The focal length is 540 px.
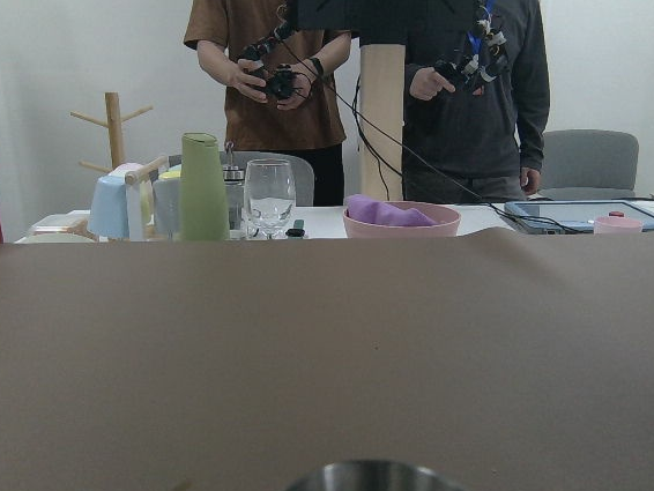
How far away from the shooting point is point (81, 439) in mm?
309

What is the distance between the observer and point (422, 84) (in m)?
1.484

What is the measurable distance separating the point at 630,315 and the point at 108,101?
0.937 m

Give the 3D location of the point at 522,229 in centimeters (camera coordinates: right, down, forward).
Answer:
(42.7, -3.5, 116.7)

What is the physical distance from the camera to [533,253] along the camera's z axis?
2.106ft

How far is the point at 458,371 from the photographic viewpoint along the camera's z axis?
15.02 inches

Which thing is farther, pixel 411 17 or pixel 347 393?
pixel 411 17

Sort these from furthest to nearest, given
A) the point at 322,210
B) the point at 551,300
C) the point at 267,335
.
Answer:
the point at 322,210
the point at 551,300
the point at 267,335

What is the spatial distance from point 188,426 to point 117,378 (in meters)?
0.085

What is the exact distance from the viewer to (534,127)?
1748mm

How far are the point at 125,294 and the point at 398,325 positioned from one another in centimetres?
26.6

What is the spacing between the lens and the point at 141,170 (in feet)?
2.765

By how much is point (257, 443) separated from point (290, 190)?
1.678 feet

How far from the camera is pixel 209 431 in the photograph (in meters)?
0.317

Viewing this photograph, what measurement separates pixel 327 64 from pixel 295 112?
0.571ft

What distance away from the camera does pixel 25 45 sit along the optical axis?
232.6 centimetres

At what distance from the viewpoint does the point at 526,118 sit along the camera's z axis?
1743mm

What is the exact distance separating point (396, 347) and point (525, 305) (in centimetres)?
15.4

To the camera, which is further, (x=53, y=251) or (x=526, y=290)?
(x=53, y=251)

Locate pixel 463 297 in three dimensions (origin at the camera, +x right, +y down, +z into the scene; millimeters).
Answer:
(132, 50, 516)

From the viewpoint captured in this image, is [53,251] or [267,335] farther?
[53,251]

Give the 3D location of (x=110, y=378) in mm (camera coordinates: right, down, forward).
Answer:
(-150, 92, 375)

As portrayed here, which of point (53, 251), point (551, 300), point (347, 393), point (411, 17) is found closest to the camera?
point (347, 393)
